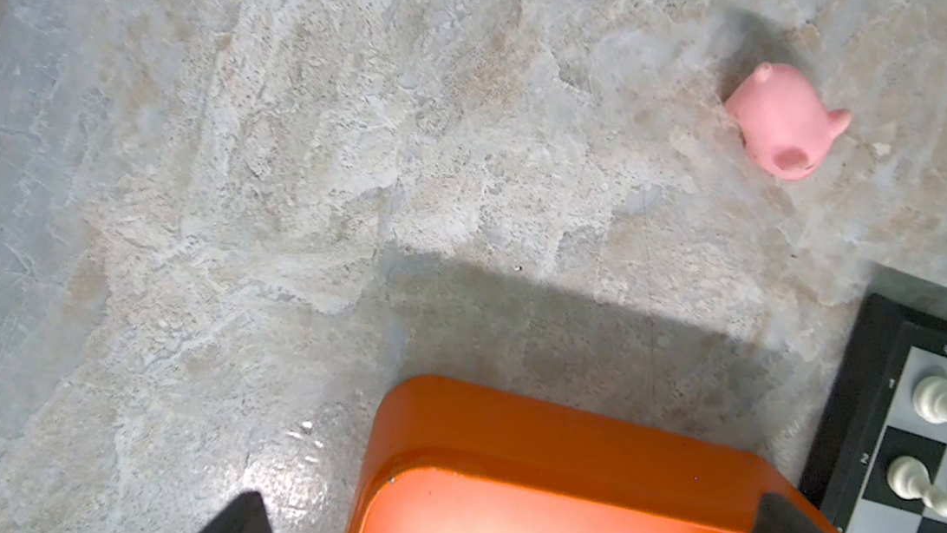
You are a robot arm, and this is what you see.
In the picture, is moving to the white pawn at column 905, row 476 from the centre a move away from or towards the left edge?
away from
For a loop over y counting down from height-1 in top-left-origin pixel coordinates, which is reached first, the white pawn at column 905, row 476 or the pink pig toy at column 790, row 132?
the white pawn
